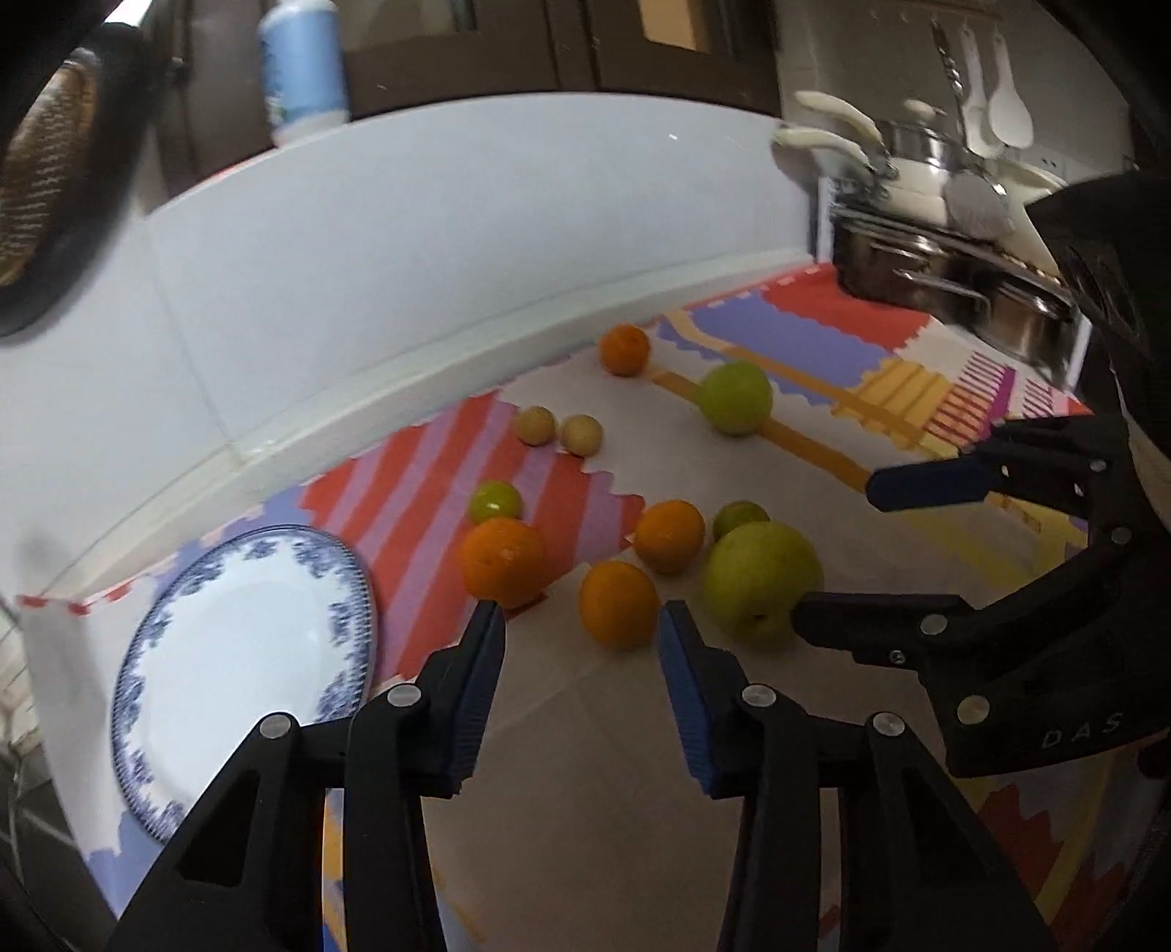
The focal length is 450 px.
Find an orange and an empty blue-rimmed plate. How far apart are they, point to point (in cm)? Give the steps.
Orange: at (619, 603), depth ≈ 17.0 cm
Empty blue-rimmed plate: at (242, 659), depth ≈ 18.6 cm
Offset across the image ≈ 20.8 cm
Depth offset = 18.6 − 17.0 = 1.6 cm
Total distance = √(offset across the image² + depth offset²) = √(20.8² + 1.6²) = 20.9 cm
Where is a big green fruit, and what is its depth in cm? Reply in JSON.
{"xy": [761, 578], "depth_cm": 14.9}
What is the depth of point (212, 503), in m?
0.252
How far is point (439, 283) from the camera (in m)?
0.299
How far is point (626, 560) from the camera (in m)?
0.218
